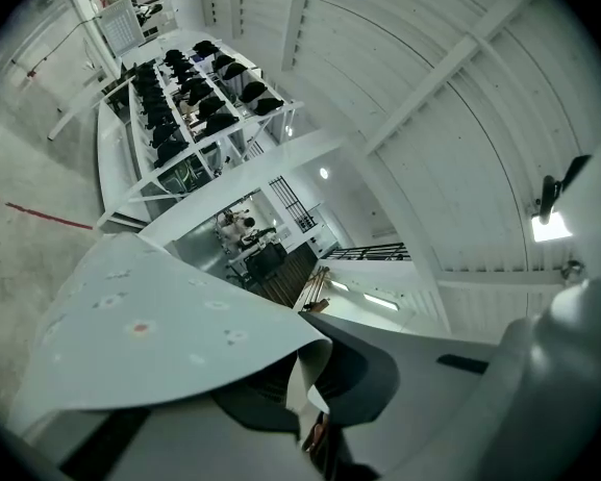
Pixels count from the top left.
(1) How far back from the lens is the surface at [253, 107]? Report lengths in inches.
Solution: Estimated at 42in.
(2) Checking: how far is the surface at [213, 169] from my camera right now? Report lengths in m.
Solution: It's about 1.29m away.
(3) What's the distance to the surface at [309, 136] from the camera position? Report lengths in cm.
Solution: Maybe 160cm.
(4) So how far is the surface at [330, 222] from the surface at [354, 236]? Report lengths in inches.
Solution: approx 58in
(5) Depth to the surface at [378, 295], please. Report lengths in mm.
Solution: It's roughly 3883mm from the lens.
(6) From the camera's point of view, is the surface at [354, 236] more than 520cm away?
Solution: Yes.
